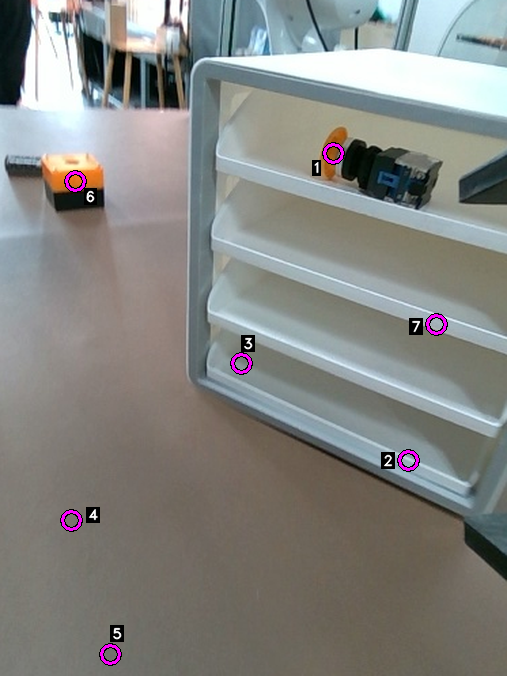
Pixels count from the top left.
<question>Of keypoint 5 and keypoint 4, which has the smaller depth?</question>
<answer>keypoint 5</answer>
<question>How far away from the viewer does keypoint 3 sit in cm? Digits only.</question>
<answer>50.4</answer>
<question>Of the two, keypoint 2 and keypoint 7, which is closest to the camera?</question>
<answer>keypoint 7</answer>
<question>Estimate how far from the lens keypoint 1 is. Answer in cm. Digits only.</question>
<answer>36.7</answer>
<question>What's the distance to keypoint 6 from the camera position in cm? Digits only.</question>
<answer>80.1</answer>
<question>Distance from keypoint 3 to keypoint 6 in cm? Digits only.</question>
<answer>47.2</answer>
